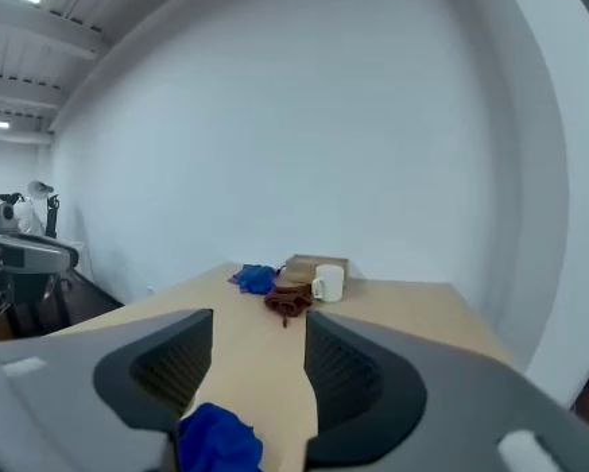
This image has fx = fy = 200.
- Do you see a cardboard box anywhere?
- yes
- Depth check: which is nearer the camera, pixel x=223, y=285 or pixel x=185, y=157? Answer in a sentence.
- Comparing how far pixel x=223, y=285 and pixel x=185, y=157 are from the camera, the nearer is pixel x=223, y=285.
